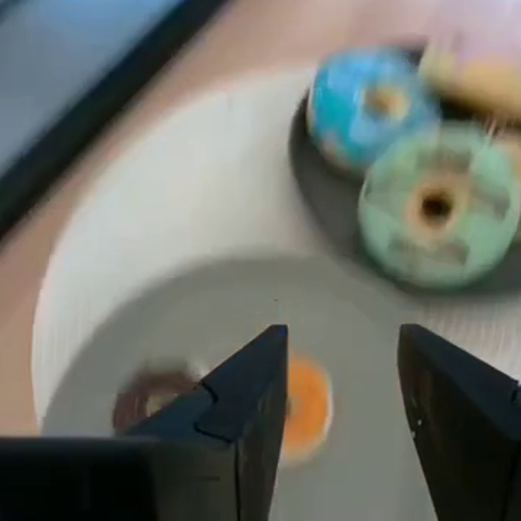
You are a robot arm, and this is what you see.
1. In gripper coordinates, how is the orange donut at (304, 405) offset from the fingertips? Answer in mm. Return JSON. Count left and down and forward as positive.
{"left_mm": 11, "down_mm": 83, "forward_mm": 90}
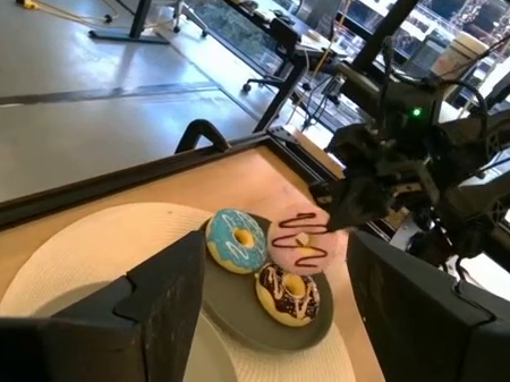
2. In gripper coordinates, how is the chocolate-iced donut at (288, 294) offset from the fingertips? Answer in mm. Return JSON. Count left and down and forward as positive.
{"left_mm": -51, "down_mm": 212, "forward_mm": 258}
